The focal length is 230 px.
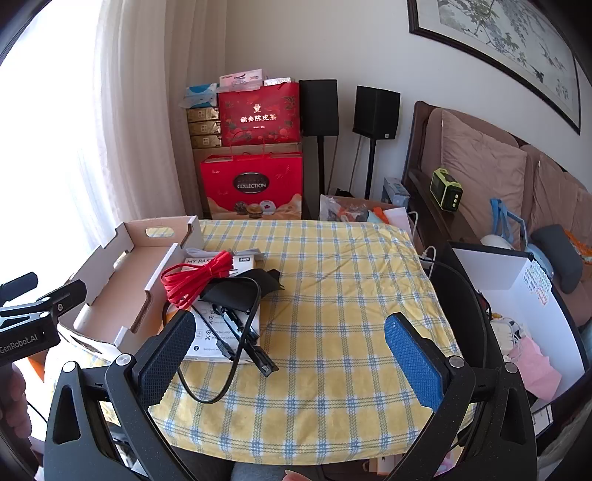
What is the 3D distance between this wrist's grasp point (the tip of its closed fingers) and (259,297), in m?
0.094

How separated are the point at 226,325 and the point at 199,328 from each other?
28mm

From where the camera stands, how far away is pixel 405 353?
7.9 cm

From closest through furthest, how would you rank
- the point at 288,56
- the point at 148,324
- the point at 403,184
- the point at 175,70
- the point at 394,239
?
the point at 148,324
the point at 394,239
the point at 175,70
the point at 288,56
the point at 403,184

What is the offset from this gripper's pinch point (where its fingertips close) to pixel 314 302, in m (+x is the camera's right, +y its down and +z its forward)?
(0.030, 0.037, 0.162)

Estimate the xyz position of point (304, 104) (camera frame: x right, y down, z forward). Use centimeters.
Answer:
(5.0, -49.5, 68.5)

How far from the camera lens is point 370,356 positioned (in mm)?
221

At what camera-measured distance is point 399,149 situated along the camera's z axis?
0.975 metres

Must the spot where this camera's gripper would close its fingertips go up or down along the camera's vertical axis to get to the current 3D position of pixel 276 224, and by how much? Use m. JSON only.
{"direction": "up", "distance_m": 0.078}

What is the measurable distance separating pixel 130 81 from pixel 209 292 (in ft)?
1.829

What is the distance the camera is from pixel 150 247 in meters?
0.387

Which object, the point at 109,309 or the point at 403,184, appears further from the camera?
the point at 403,184

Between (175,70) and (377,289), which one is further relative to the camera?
(175,70)

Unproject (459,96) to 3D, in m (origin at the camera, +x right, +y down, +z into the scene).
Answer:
(0.879, -0.779, 0.739)

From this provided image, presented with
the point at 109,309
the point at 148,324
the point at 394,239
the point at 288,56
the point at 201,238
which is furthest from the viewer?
the point at 288,56

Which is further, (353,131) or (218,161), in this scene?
(353,131)

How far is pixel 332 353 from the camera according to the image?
0.228 m

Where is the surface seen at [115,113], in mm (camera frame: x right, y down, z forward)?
(-403, -304, 338)

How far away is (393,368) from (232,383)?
0.172 m

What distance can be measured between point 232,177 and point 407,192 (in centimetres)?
72.3

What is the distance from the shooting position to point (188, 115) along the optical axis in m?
0.665

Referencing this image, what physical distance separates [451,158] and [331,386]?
3.067 feet

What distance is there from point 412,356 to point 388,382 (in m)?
0.164

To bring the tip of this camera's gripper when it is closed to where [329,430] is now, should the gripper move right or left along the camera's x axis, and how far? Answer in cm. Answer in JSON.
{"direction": "right", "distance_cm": 3.4}

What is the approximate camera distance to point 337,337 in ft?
0.805

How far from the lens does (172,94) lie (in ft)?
1.830

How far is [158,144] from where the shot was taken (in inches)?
19.78
